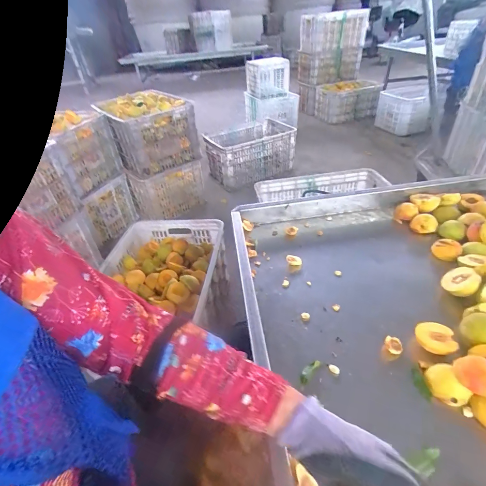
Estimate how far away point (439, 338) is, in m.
0.45
